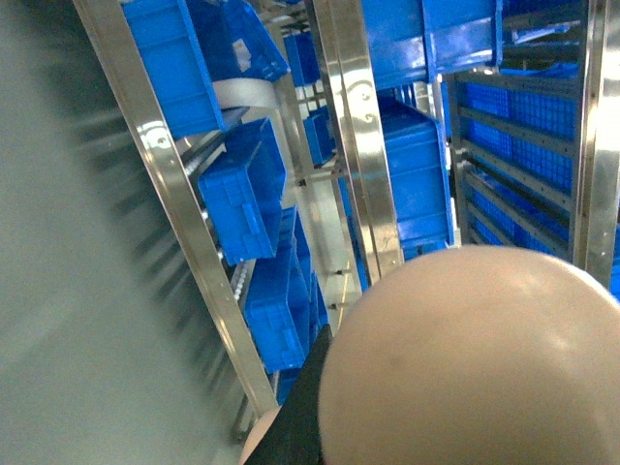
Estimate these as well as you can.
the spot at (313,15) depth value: 79.7cm
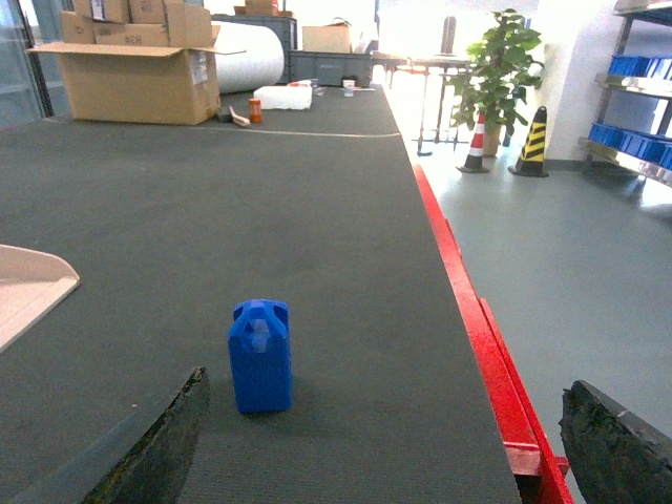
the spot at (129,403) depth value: 35.6cm
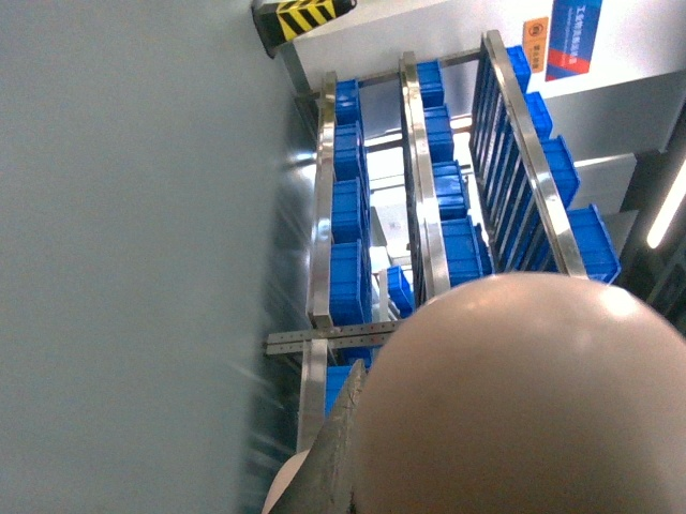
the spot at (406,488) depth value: 6.9cm
